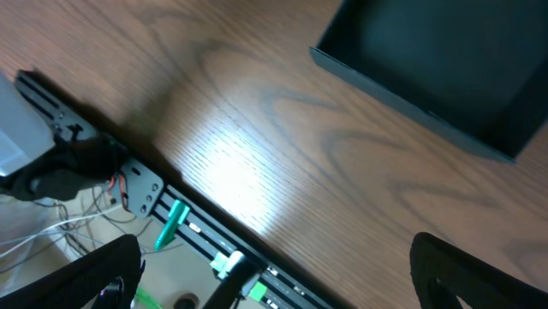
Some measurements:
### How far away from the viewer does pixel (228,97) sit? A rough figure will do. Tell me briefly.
That's 365 mm.

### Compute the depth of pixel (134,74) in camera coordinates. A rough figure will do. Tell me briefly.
Looks like 396 mm.

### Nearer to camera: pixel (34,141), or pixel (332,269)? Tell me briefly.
pixel (34,141)

